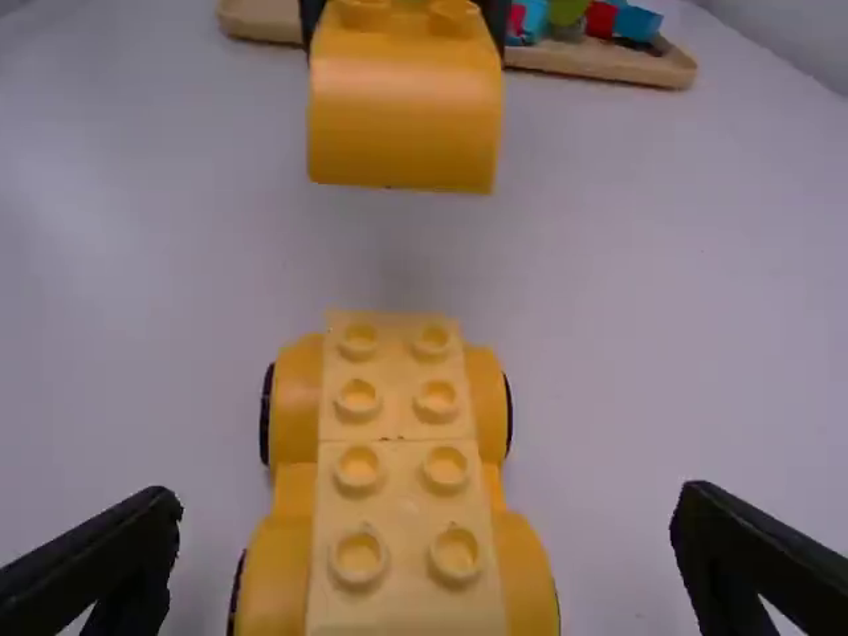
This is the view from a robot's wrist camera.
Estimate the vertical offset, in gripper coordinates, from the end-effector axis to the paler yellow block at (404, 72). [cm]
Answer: Move the gripper 7.3 centimetres up.
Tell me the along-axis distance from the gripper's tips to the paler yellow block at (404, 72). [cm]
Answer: 2.9 centimetres more.
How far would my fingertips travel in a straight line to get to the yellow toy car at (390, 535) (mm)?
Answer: That's about 8 millimetres.
